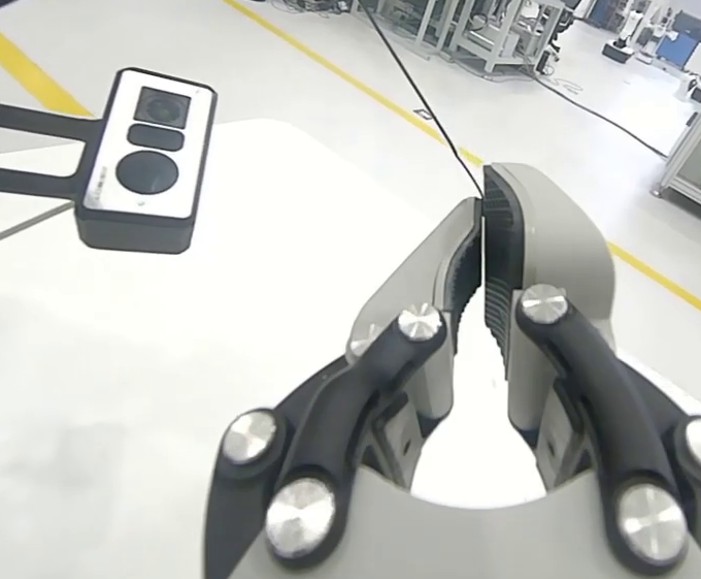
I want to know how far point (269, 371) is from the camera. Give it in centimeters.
44.6 cm
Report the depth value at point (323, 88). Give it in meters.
2.617 m
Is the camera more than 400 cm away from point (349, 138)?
no
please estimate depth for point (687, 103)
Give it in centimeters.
442.9 cm
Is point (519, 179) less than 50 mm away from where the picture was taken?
no
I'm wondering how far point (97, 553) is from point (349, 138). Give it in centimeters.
213.0 cm
